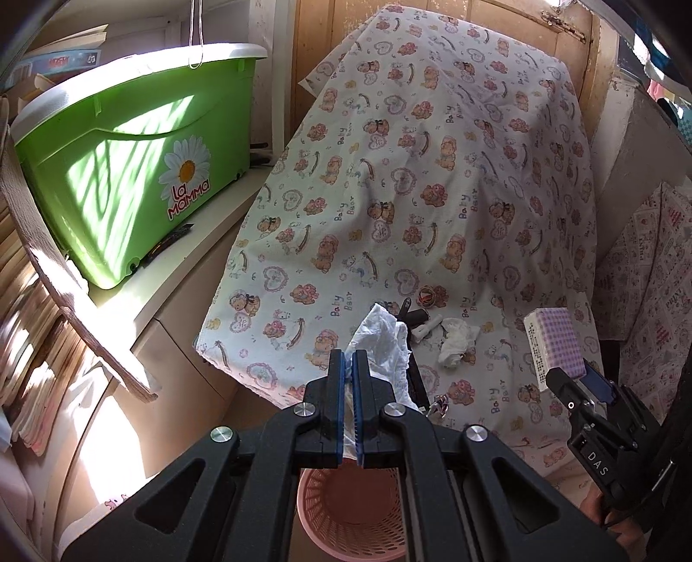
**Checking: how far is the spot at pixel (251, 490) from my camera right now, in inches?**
1.7 inches.

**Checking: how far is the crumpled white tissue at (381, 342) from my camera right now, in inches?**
5.3 inches.

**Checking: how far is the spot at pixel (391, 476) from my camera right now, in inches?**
19.8 inches.

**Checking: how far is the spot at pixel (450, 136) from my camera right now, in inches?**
11.1 inches.

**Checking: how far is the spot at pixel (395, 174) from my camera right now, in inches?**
12.3 inches.

